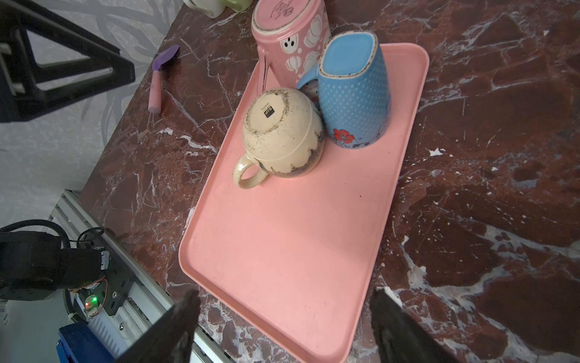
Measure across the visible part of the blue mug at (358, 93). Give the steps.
Physical size: about 11.3 cm
Edges: (326, 46), (384, 132)
Size in pixels = sqrt((384 - 326)^2 + (132 - 46)^2) = 104 px
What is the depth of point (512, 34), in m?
0.23
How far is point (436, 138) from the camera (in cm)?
23.5
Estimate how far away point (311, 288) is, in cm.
24.1
